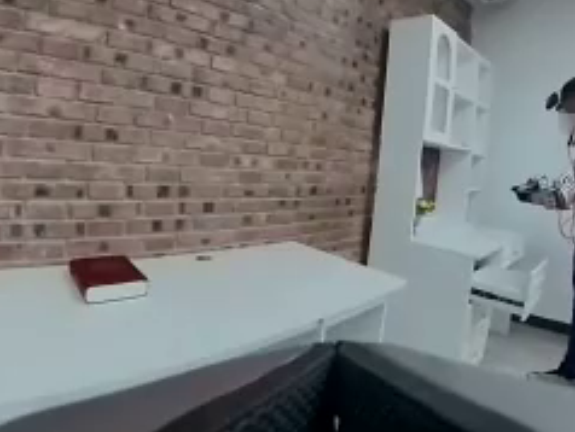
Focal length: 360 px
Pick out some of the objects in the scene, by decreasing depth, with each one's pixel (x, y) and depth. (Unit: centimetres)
- white cabinet: [457, 273]; 164.7 cm
- red book: [105, 278]; 80.1 cm

